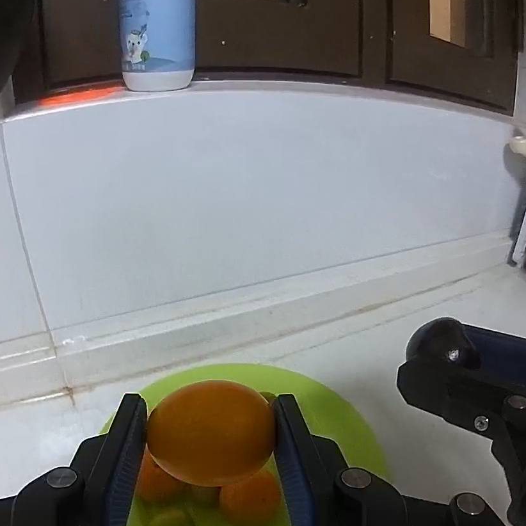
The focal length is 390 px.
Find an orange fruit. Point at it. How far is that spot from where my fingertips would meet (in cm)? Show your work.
Where the fingertips would meet: pixel (207, 406), depth ≈ 13.1 cm
Orange fruit: pixel (210, 434), depth ≈ 9.7 cm
Ahead = object depth - fingertip depth = 9.7 - 13.1 = -3.4 cm
Right of the fingertips ≈ 0.1 cm
Down from the fingertips ≈ -0.1 cm
Total distance = sqrt(ahead^2 + right^2 + down^2) = sqrt((-3.4)^2 + 0.1^2 + (-0.1)^2) = 3.4 cm
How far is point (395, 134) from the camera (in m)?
0.346
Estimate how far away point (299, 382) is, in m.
0.327
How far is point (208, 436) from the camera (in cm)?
9.7
